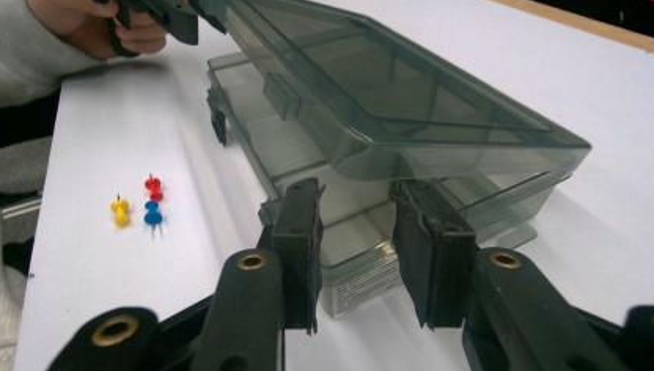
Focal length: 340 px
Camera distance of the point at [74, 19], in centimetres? About 28.1 centimetres.
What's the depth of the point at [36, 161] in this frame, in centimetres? About 128.3 centimetres.
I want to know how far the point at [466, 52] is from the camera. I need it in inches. About 12.8 inches.
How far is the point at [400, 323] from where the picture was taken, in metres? About 0.145 metres.
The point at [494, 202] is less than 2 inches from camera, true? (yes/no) No.
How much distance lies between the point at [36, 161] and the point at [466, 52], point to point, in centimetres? About 155.8 centimetres.
